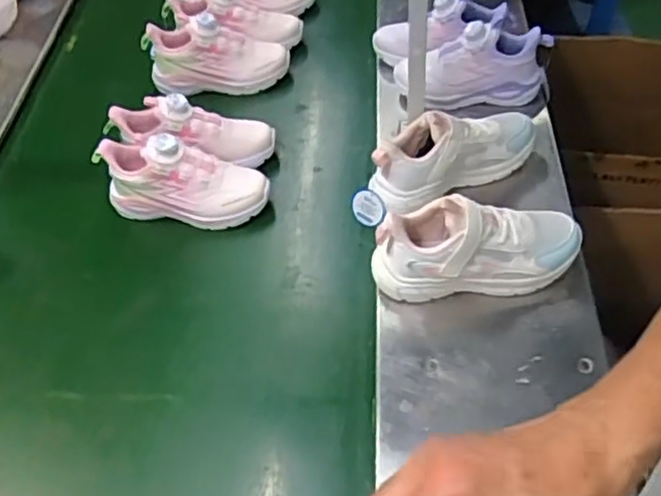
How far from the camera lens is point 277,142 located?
3.369ft

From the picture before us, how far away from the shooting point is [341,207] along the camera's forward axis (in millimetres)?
930

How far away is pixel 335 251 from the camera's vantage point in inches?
34.40

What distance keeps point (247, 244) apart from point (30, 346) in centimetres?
29.2

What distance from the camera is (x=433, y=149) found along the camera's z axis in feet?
2.71

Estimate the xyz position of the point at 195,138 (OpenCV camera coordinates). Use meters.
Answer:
(-0.188, -0.153, 0.951)

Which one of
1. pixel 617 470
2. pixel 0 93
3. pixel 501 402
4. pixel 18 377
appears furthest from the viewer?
pixel 0 93

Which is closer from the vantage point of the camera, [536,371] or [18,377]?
[536,371]

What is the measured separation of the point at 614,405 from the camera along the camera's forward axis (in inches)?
13.52

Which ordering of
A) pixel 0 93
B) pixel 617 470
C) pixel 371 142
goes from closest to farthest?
pixel 617 470 → pixel 371 142 → pixel 0 93

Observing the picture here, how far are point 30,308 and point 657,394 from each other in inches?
30.40

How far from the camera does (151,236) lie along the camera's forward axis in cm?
92.2

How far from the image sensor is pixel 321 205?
93.9 centimetres

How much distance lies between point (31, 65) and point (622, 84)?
1242 millimetres

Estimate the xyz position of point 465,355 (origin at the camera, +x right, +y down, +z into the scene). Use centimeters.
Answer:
(14.5, 11.5, 73.5)

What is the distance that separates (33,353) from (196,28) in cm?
55.1

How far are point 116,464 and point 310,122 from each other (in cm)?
57.4

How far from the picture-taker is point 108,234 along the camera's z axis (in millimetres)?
941

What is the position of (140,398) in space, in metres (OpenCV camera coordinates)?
(-0.211, 0.168, 0.761)

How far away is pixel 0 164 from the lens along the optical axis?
3.511 feet

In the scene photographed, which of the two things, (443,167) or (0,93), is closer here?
(443,167)

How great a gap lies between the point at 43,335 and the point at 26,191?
28.1 centimetres

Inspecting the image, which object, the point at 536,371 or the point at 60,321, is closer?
the point at 536,371
